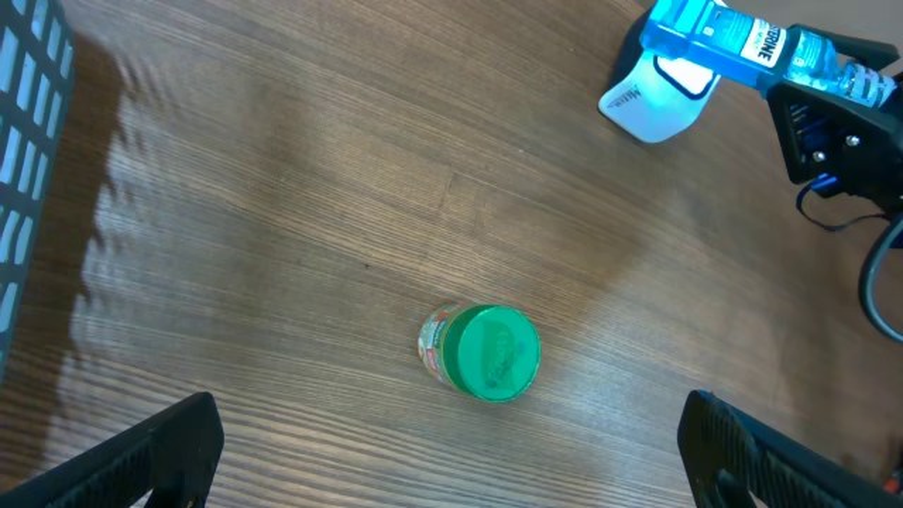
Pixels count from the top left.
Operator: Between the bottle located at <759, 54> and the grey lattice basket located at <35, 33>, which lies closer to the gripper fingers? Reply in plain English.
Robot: The grey lattice basket — that one's closer.
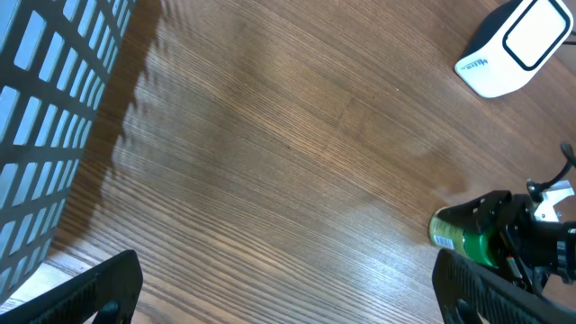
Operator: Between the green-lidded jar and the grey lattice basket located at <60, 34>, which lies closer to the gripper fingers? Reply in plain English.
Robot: The grey lattice basket — that one's closer.
